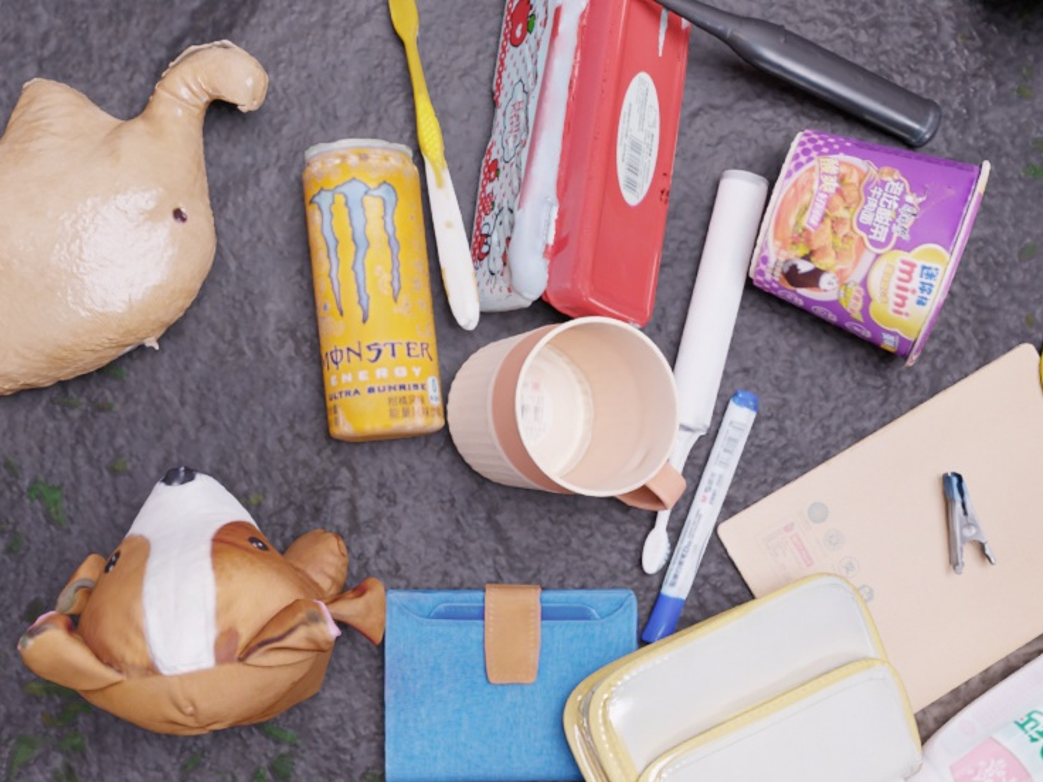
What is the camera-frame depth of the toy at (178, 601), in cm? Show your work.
Edge pixels: (322, 528), (139, 726)
Actual size across the view: about 12.2 cm
Size in the image = sqrt((322 - 139)^2 + (726 - 528)^2) = 270 px
Focal length: about 1300 px
Depth = focal length * actual size / size in the image = 1300 * 12.2 / 270 = 58.7 cm
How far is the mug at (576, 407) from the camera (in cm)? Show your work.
Edge pixels: (447, 407), (678, 407)
Actual size across the view: about 11.5 cm
Size in the image = 678 - 447 = 231 px
Depth = focal length * actual size / size in the image = 1300 * 11.5 / 231 = 64.7 cm
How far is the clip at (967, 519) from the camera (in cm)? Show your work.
Edge pixels: (958, 472), (988, 563)
Actual size across the view: about 5.2 cm
Size in the image = sqrt((988 - 958)^2 + (563 - 472)^2) = 96 px
Depth = focal length * actual size / size in the image = 1300 * 5.2 / 96 = 70.4 cm
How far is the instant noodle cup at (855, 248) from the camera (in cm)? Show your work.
Edge pixels: (986, 161), (909, 366)
Actual size across the view: about 11.3 cm
Size in the image = sqrt((986 - 909)^2 + (366 - 161)^2) = 219 px
Depth = focal length * actual size / size in the image = 1300 * 11.3 / 219 = 67.1 cm
